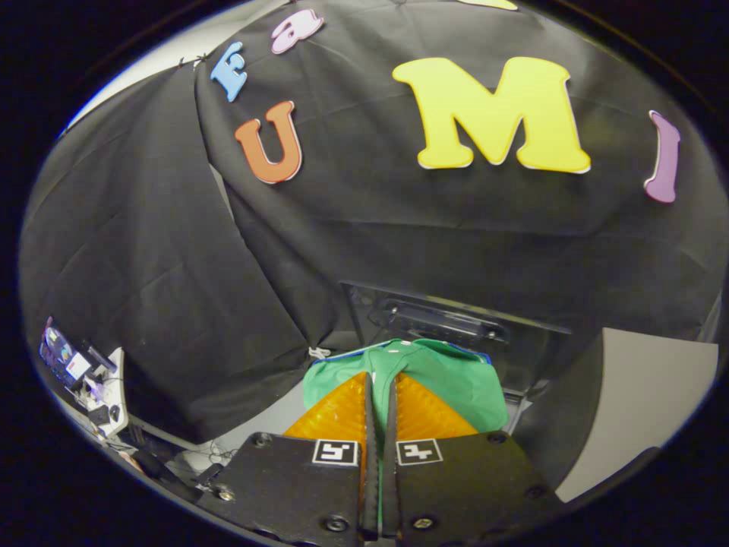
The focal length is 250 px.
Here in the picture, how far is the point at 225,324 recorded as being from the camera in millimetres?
1098

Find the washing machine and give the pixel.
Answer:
(444, 322)

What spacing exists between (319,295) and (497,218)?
96.3 cm

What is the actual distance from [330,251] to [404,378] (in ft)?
2.696

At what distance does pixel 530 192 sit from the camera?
43.3cm

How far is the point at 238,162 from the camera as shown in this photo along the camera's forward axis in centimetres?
86.1

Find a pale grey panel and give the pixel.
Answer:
(649, 395)

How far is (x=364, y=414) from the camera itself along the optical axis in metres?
0.088

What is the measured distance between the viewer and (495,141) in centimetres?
39.4

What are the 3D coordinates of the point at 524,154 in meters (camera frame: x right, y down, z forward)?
(0.334, -0.297, 0.378)

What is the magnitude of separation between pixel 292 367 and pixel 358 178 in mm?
1323

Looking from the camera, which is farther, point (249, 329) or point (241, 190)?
point (249, 329)

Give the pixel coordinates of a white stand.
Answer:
(117,387)

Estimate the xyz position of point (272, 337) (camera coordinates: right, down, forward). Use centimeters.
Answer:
(-52.5, 41.3, 127.9)

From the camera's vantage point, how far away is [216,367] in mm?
1103

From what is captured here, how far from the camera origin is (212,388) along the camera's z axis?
1094 millimetres

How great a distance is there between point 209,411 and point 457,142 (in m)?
1.944

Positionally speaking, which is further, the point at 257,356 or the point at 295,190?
the point at 257,356

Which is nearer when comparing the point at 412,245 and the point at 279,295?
the point at 412,245

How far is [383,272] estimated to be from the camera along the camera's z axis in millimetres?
848

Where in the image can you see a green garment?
(449,376)
